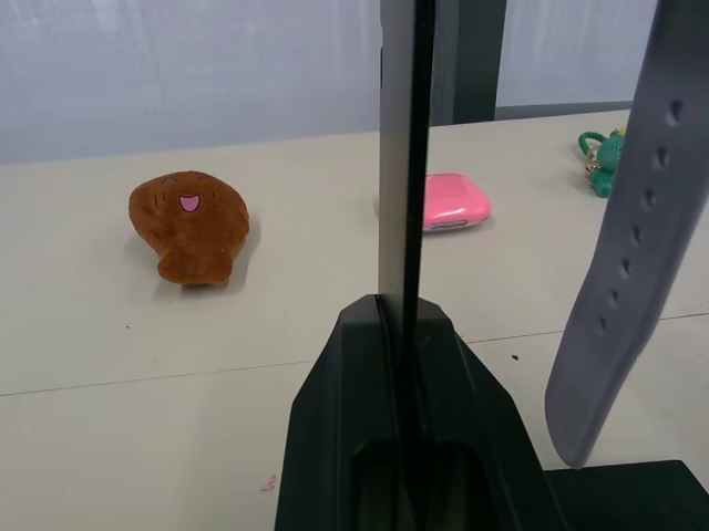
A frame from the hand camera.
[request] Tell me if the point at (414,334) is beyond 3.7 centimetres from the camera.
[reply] yep
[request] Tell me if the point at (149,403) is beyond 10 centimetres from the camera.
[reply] yep
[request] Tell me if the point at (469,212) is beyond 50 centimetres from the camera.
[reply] nope
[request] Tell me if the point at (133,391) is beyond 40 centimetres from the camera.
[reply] nope
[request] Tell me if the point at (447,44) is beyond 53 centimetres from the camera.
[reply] yep
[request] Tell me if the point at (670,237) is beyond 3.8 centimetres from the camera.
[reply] yep
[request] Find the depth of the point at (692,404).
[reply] 18.8 centimetres
